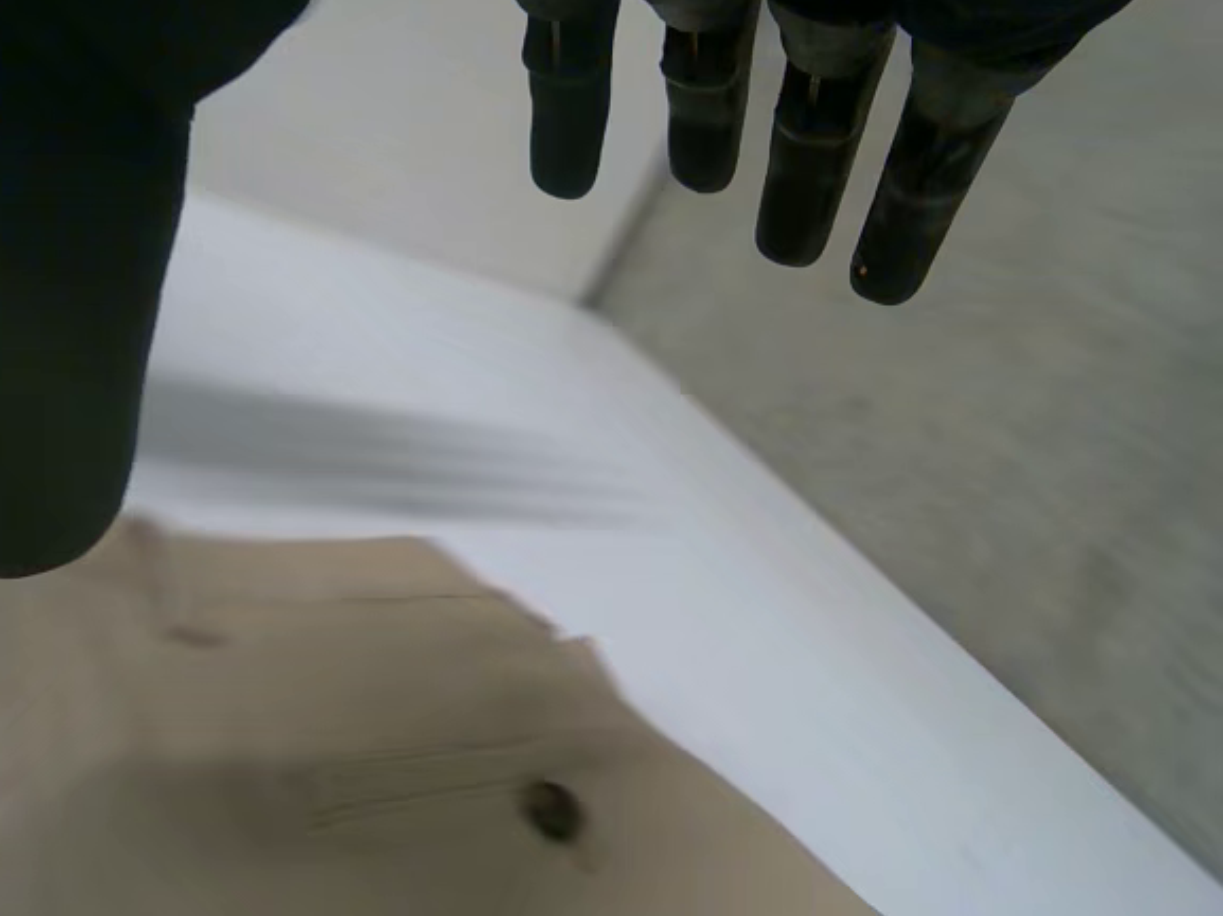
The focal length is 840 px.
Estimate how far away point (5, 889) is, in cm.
19.7
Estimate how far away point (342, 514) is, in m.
0.403
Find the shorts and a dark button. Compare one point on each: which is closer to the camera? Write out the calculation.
Shorts: pixel (291, 815), depth ≈ 24.7 cm
Dark button: pixel (547, 811), depth ≈ 29.6 cm
Comparison: 24.7 < 29.6
Closer to the camera: shorts
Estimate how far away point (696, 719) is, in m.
0.394
